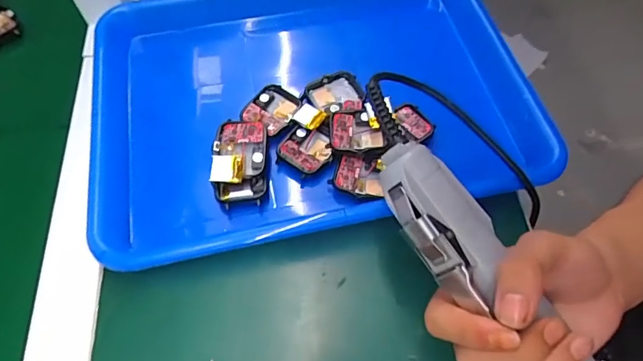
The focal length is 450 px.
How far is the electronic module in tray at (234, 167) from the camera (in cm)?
31.9
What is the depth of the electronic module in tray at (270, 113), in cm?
35.4
